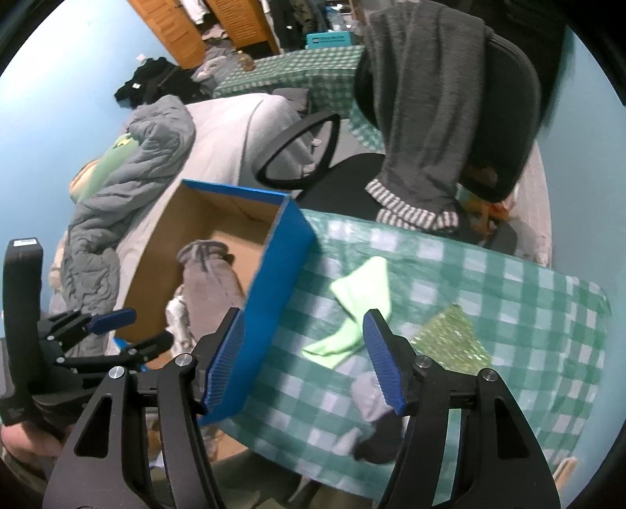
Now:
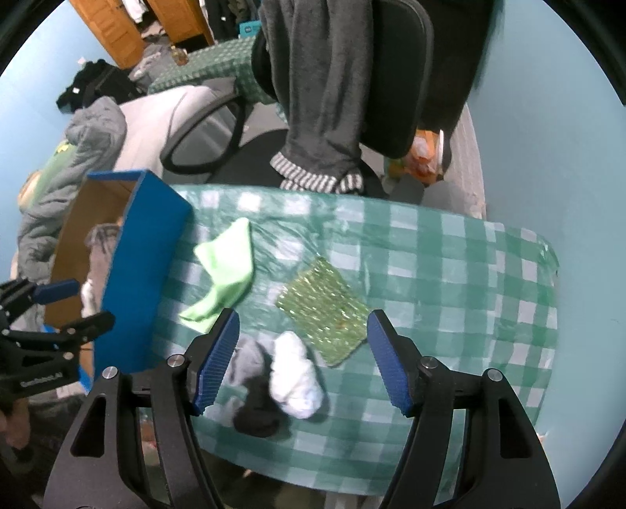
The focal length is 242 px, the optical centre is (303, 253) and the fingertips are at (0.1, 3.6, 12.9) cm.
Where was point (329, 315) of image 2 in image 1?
[456, 356]
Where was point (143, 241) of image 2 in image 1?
[275, 272]
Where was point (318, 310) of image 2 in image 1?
[448, 351]
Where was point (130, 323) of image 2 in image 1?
[251, 352]
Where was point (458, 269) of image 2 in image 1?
[546, 317]
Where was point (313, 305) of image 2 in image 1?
[444, 346]
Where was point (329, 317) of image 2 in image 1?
[456, 358]
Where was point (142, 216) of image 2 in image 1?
[281, 243]
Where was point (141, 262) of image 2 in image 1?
[270, 294]
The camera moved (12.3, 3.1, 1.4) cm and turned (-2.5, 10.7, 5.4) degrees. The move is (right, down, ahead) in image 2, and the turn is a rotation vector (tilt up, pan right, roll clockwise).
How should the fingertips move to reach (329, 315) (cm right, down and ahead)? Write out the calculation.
In image 1: (456, 356)
Lens distortion: too large to triangulate
Estimated depth ≈ 25.4 cm
Right of the camera ≈ 2.8 cm
Down from the camera ≈ 6.7 cm
From the fingertips = (right, down, depth) - fingertips = (2.8, 6.7, 25.4) - (0.1, 3.6, 12.9) = (2.7, 3.1, 12.5) cm
Would the fingertips close on that exact spot? no
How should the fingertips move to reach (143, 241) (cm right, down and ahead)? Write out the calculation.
In image 1: (275, 272)
Lens distortion: too large to triangulate
Estimated depth ≈ 26.1 cm
Right of the camera ≈ -20.5 cm
Down from the camera ≈ -1.5 cm
From the fingertips = (right, down, depth) - fingertips = (-20.5, -1.5, 26.1) - (0.1, 3.6, 12.9) = (-20.6, -5.1, 13.2) cm
Would the fingertips close on that exact spot? no
